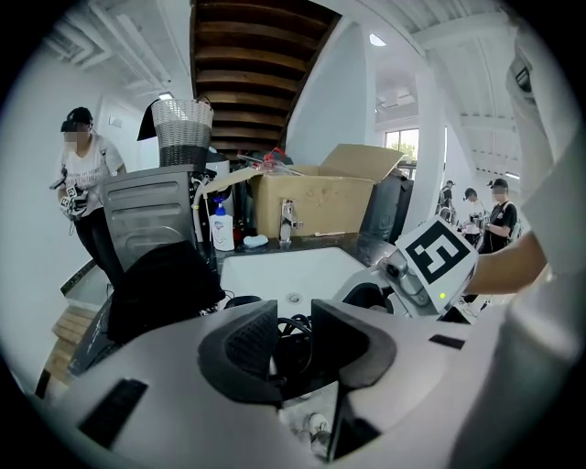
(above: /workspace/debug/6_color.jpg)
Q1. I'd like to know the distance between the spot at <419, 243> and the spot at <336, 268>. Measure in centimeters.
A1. 33.4 centimetres.

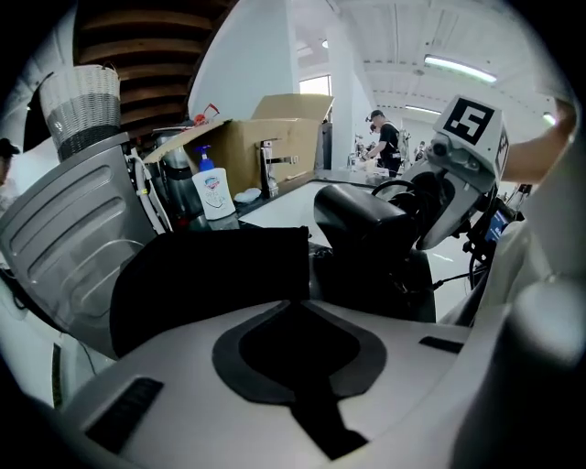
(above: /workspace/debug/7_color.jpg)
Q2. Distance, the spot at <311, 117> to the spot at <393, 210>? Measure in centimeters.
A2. 89.5 centimetres.

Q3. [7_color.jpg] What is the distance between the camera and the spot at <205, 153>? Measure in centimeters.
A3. 25.0 centimetres.

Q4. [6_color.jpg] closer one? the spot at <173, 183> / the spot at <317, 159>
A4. The spot at <173, 183>.

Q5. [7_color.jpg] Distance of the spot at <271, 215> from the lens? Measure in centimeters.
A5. 36.4 centimetres.

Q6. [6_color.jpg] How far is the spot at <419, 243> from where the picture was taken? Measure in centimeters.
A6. 12.2 centimetres.

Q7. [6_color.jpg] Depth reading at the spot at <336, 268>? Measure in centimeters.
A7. 43.9 centimetres.

